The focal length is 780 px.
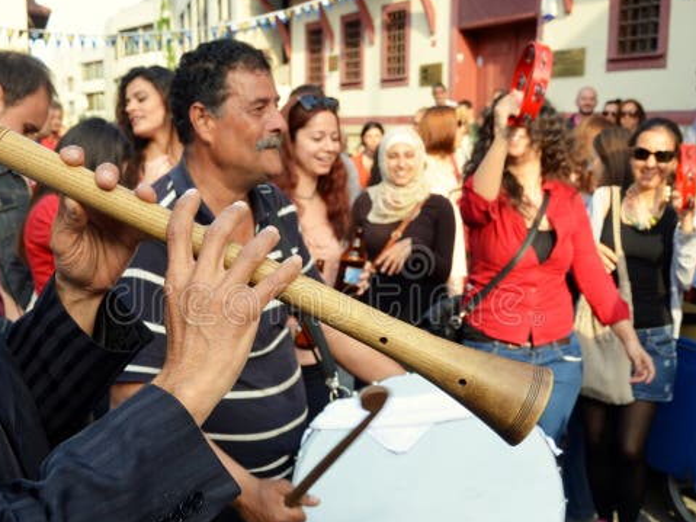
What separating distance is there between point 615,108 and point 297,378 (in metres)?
8.05

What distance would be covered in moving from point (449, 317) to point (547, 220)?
71 cm

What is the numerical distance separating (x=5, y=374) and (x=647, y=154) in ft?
11.7

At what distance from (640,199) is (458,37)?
1181 centimetres

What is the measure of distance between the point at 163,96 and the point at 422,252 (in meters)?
1.81

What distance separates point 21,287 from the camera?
382cm

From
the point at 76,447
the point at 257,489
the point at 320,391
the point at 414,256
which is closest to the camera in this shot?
the point at 76,447

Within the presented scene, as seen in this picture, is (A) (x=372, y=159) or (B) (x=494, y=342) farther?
(A) (x=372, y=159)

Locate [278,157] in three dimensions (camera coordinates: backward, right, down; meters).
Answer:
(-2.48, -0.22, -0.33)

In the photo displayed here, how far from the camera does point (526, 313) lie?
11.7 ft

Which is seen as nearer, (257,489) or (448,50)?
(257,489)

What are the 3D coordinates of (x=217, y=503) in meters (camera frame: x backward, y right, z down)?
(-0.98, -0.17, 0.31)

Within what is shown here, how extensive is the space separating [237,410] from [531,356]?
1805 millimetres

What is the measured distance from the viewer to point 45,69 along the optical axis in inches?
157

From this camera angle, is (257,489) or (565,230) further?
(565,230)

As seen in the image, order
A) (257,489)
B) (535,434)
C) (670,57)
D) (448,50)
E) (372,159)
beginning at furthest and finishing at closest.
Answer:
(448,50), (670,57), (372,159), (535,434), (257,489)

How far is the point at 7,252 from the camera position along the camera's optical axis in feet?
13.2

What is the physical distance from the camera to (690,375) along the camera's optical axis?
13.1 ft

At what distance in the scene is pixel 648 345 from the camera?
13.0ft

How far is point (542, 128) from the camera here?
362cm

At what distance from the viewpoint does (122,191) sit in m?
1.32

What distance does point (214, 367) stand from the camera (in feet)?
3.32

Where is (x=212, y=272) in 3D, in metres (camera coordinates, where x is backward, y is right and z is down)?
(-1.02, -0.18, 0.02)
